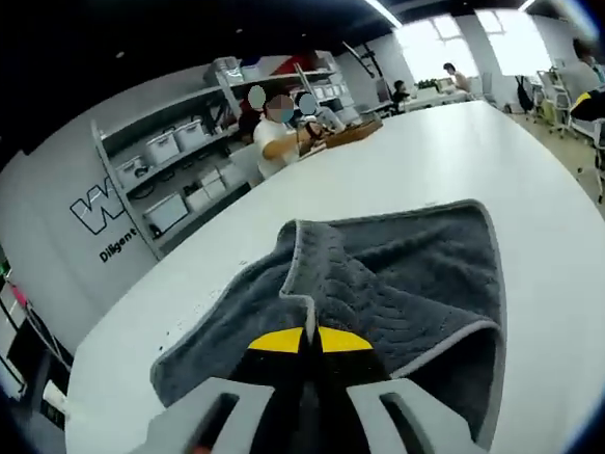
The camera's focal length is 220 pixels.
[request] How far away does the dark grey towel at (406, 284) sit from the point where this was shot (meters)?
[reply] The range from the camera to the dark grey towel at (406, 284) is 0.19m.
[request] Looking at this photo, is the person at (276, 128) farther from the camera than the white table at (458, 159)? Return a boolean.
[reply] true
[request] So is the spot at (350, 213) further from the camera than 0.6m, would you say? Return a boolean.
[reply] false
